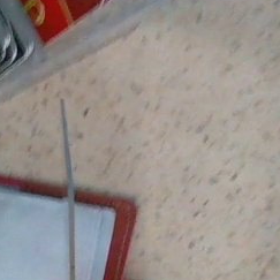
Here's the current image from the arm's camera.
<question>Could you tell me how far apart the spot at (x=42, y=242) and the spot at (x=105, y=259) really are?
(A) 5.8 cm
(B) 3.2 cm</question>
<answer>B</answer>
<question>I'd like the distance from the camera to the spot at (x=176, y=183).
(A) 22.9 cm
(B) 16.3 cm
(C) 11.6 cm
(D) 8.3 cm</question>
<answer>A</answer>
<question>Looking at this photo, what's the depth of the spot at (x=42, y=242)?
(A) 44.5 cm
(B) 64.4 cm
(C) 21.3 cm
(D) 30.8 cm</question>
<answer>C</answer>
